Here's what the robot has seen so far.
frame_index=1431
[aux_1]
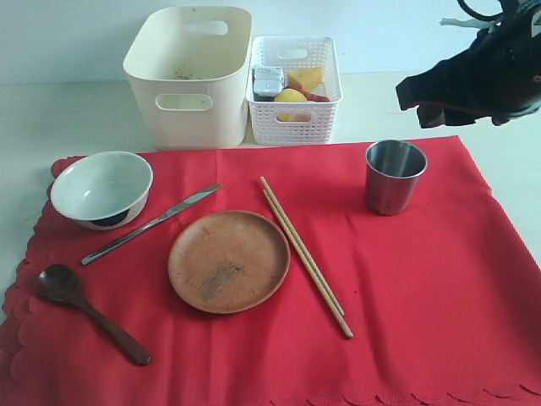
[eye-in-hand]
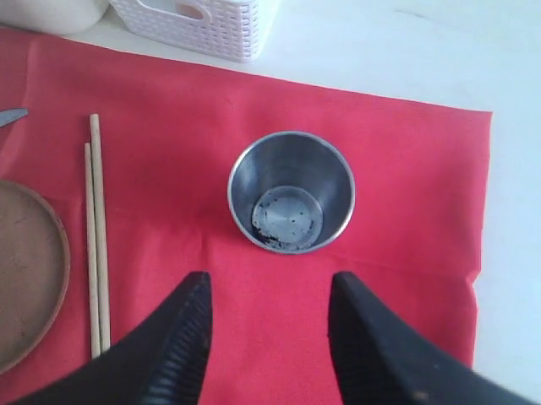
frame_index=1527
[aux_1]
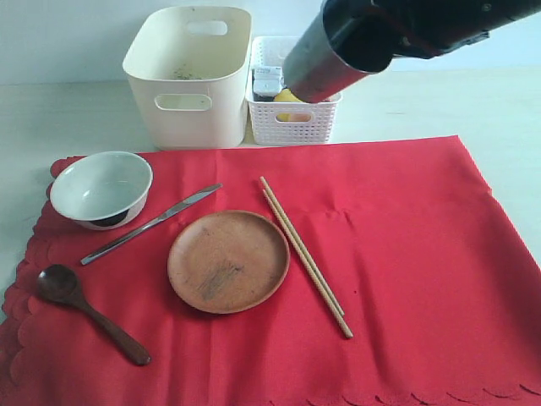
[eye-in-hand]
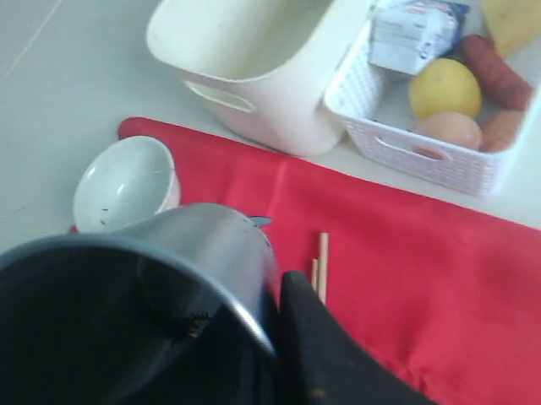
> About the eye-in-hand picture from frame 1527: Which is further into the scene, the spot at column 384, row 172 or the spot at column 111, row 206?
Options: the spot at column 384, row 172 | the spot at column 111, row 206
the spot at column 111, row 206
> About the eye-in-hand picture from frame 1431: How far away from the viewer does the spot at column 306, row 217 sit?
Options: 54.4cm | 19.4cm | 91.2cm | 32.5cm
32.5cm
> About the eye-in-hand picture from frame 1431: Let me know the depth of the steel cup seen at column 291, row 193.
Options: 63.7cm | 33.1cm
33.1cm
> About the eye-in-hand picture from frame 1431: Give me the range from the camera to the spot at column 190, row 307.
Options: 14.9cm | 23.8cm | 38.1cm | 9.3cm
9.3cm
